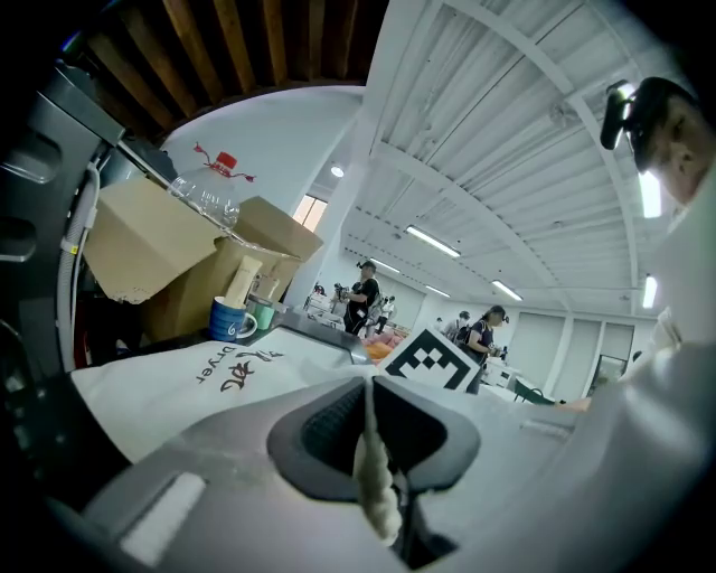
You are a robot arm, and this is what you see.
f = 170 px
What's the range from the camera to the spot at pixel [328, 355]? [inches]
21.8 inches
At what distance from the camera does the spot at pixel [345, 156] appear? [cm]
223.7 centimetres
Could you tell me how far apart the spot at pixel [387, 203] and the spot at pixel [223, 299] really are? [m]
3.095 metres
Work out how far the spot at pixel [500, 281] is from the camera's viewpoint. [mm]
3234 millimetres
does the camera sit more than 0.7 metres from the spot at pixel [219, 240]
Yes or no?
No
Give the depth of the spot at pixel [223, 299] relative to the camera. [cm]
31.8 centimetres
